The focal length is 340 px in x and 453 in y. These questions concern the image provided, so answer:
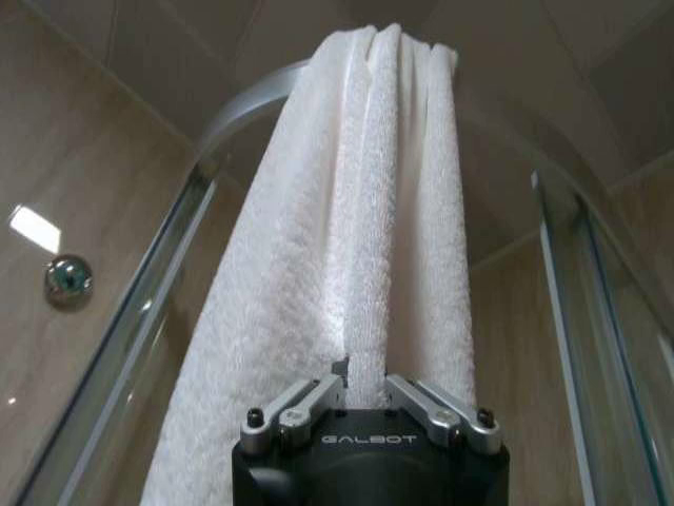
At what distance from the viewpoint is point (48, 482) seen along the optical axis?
379 millimetres

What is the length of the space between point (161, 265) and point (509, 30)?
78.7 centimetres

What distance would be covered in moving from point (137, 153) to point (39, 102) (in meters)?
0.23

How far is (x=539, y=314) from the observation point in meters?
0.97

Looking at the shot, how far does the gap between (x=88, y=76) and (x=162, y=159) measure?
0.25 meters

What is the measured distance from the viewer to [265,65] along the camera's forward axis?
900 mm

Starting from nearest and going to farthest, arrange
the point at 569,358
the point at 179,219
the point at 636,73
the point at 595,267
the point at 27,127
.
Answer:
the point at 569,358
the point at 595,267
the point at 179,219
the point at 636,73
the point at 27,127

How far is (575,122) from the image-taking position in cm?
82.8

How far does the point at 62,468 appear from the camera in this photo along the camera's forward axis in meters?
0.39

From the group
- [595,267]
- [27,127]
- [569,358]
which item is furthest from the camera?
[27,127]

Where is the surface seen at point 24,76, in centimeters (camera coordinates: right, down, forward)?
(-80.1, -35.5, 87.4)

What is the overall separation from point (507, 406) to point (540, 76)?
63.2 centimetres

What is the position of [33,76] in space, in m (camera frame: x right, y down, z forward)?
(-0.792, -0.360, 0.887)

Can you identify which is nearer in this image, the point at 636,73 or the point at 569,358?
the point at 569,358

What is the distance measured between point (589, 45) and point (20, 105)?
4.401ft

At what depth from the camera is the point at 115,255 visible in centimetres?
88.1

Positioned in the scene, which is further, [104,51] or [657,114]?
[104,51]

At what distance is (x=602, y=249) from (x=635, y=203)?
0.56 meters

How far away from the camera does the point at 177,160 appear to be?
1051 mm

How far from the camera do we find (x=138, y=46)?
932 millimetres

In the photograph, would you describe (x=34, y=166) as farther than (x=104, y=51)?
No

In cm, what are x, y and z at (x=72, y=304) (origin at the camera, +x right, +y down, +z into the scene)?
(-62.3, 7.6, 79.7)

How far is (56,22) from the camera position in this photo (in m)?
0.94
